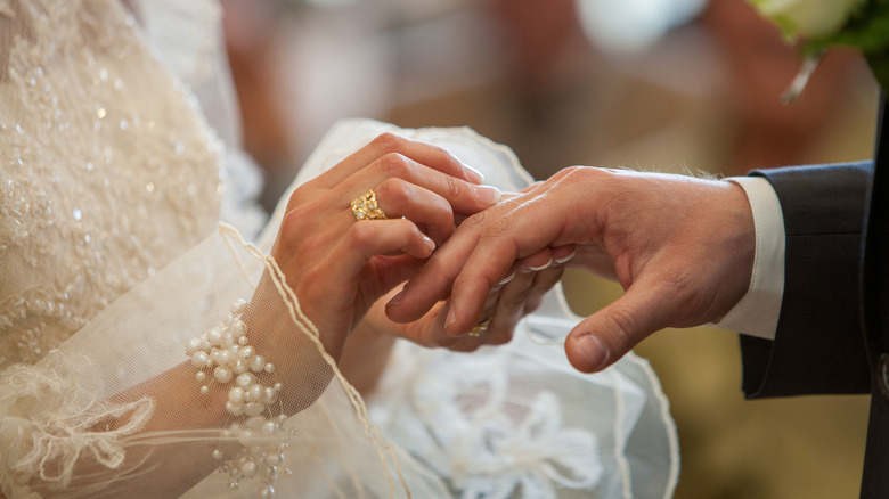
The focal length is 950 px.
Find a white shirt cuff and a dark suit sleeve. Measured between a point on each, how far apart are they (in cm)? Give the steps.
White shirt cuff: pixel (764, 264), depth ≈ 44.3 cm
Dark suit sleeve: pixel (816, 288), depth ≈ 45.4 cm
Offset in the image plane ≈ 3.1 cm
Depth offset = 45.4 - 44.3 = 1.1 cm
Distance = √(offset in the image plane² + depth offset²) = √(3.1² + 1.1²) = 3.3 cm
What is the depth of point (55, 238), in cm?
47.5
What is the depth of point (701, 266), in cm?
42.1
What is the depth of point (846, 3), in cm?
35.9
